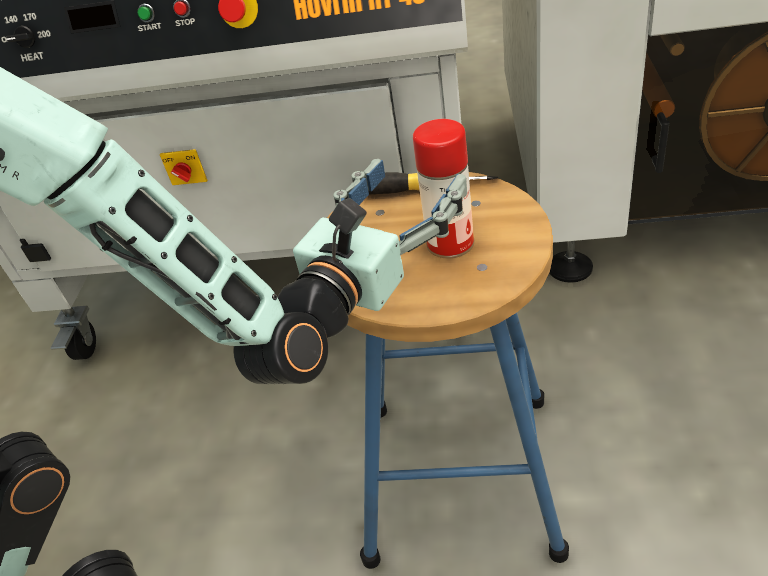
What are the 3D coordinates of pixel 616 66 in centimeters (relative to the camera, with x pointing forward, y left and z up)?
(132.8, -43.7, 41.6)

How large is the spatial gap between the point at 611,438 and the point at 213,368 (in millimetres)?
918

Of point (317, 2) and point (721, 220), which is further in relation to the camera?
point (721, 220)

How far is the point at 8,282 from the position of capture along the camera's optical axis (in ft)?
6.831

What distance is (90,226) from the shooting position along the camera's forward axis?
546mm

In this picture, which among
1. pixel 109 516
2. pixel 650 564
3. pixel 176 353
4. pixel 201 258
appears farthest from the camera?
pixel 176 353

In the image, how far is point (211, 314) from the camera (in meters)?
0.604

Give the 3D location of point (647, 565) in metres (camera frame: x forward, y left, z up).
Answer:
(1.207, -0.450, -0.474)

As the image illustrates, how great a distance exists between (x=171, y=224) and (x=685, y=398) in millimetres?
1207

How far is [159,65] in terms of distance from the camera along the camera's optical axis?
45.52 inches

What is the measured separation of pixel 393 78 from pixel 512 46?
76.2cm

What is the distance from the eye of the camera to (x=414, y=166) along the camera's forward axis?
4.441ft

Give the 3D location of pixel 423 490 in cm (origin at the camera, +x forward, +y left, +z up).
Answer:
(137.6, -7.7, -39.4)

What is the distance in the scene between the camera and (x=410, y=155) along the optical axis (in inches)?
52.66

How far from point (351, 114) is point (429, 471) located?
63.1 cm

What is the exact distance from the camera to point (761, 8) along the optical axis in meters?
1.245

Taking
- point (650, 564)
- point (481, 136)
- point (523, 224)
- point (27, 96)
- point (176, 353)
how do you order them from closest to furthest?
point (27, 96), point (523, 224), point (650, 564), point (176, 353), point (481, 136)

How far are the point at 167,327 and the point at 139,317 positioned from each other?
0.102 m

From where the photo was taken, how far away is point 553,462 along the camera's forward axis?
137.9 centimetres

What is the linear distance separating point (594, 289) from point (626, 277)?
0.088 meters

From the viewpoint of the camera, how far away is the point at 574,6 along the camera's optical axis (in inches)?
49.41

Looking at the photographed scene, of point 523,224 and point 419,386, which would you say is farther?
point 419,386

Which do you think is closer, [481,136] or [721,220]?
[721,220]
